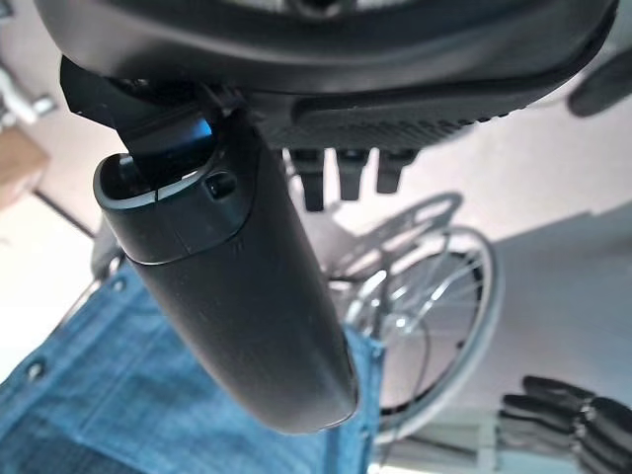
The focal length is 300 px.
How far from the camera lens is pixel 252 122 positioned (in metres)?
0.064

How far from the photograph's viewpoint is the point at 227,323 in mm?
66

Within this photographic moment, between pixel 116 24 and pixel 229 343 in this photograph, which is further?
pixel 229 343

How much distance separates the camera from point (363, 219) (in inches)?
28.47

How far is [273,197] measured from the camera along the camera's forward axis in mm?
62

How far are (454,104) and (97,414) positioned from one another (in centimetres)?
42.0

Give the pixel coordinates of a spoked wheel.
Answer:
[444,297]

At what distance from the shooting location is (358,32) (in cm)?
4.6

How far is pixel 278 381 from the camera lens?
7.9 centimetres

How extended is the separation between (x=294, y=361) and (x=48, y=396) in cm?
38.0

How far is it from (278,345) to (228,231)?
0.032m

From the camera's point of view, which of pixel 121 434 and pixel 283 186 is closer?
pixel 283 186

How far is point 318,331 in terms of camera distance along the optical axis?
0.251ft

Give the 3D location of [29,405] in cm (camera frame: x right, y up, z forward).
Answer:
(-28.9, -16.1, 29.6)

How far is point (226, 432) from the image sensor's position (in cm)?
36.1

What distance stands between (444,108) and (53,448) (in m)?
0.424

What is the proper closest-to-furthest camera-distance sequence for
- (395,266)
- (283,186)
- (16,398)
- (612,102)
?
(283,186) < (16,398) < (612,102) < (395,266)

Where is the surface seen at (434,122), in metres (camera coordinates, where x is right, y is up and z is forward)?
(0.029, 0.029, 0.070)
